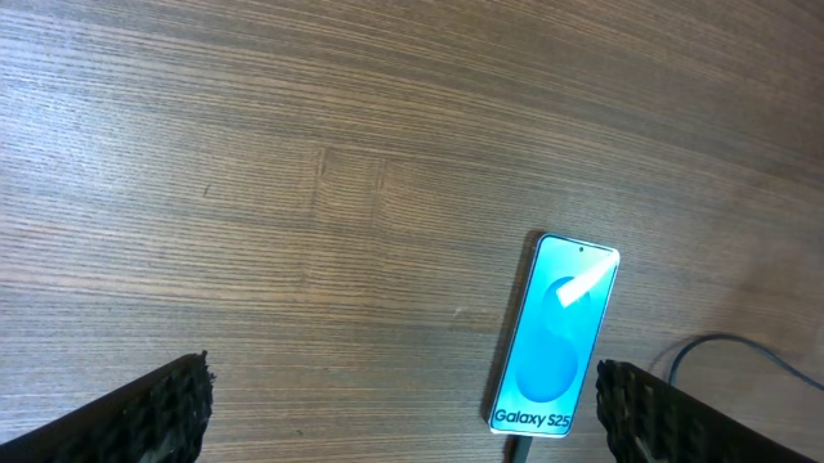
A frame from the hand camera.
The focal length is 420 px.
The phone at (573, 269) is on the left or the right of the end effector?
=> right
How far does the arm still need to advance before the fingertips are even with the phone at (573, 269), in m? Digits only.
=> 0.183
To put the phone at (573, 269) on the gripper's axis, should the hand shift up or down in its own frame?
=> down
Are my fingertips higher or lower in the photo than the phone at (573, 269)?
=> lower
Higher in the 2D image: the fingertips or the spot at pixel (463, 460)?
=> the fingertips
